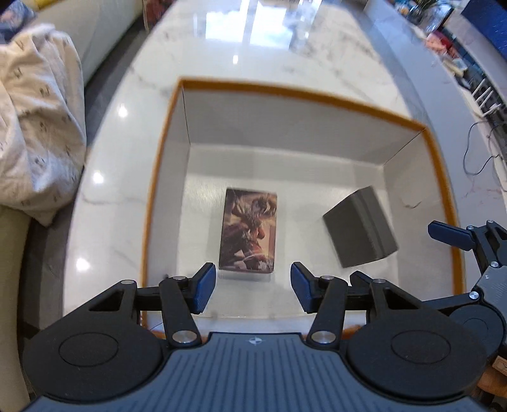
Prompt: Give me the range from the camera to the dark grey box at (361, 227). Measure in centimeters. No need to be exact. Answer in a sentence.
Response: The dark grey box at (361, 227) lies at roughly 22 centimeters from the camera.

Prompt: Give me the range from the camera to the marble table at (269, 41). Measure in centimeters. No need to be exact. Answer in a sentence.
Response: The marble table at (269, 41) lies at roughly 41 centimeters from the camera.

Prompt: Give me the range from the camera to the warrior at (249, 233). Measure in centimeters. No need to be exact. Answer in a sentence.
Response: The warrior at (249, 233) lies at roughly 23 centimeters from the camera.

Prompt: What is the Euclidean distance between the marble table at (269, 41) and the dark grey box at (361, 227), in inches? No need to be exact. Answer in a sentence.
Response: Measured in 3D, the distance from the marble table at (269, 41) to the dark grey box at (361, 227) is 17 inches.

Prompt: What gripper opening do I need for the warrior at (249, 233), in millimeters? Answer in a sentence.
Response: A grasp on the warrior at (249, 233) requires a jaw opening of about 54 millimeters.

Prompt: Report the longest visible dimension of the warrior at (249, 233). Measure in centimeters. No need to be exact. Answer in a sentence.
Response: The longest side of the warrior at (249, 233) is approximately 8 centimeters.

